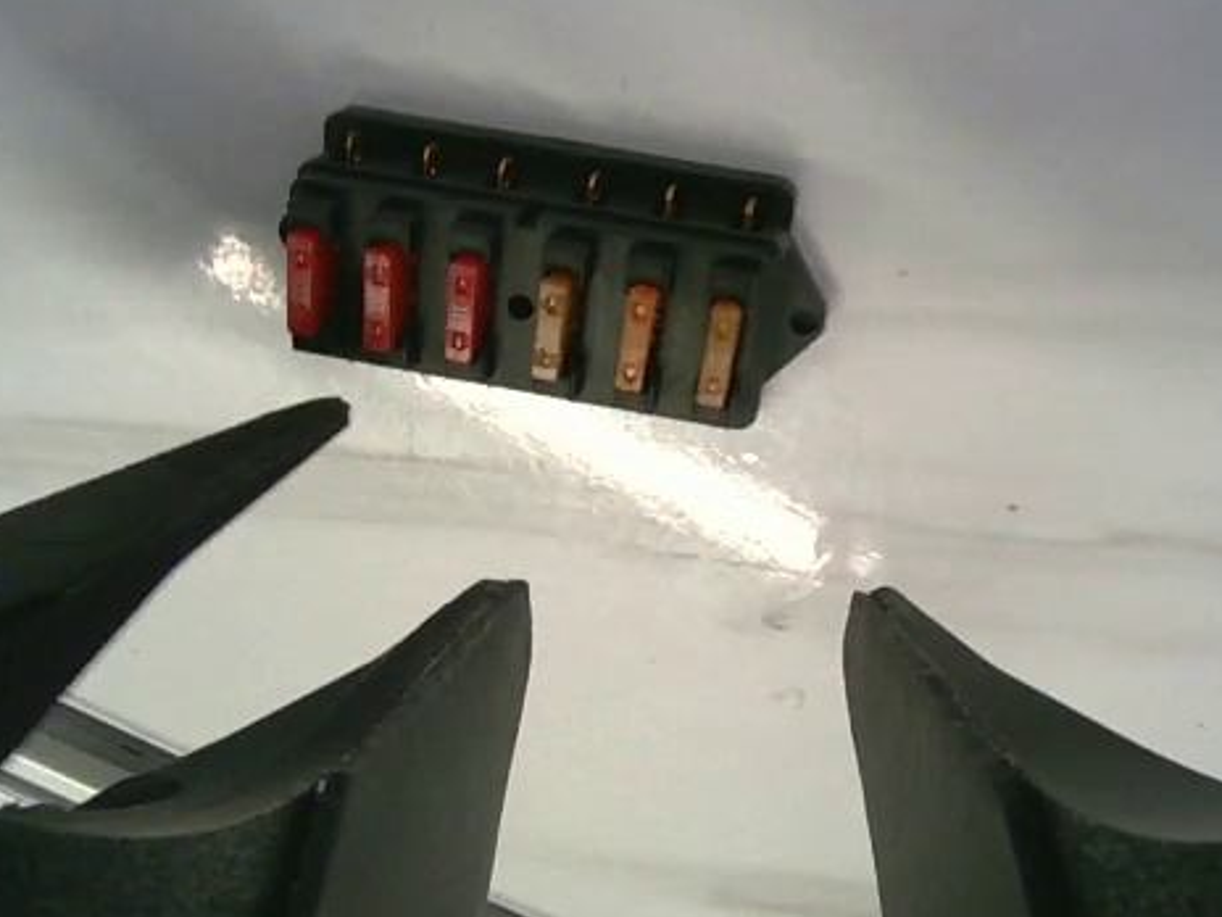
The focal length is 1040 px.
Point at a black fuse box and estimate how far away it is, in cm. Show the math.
Pixel: (567, 270)
Endpoints: (282, 222), (825, 315)
Size in the image = √((825 - 282)² + (315 - 222)²) = 551 px
Real size ≈ 10.3 cm
Distance = focal length × real size / size in the image = 1040 × 10.3 / 551 = 19.4 cm
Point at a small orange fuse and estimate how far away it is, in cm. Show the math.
Pixel: (641, 314)
Endpoints: (628, 390), (647, 284)
Size in the image = √((647 - 628)² + (390 - 284)²) = 108 px
Real size ≈ 2.1 cm
Distance = focal length × real size / size in the image = 1040 × 2.1 / 108 = 20.2 cm
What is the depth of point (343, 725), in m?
0.090
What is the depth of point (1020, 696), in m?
0.100
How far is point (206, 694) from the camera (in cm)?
29.2
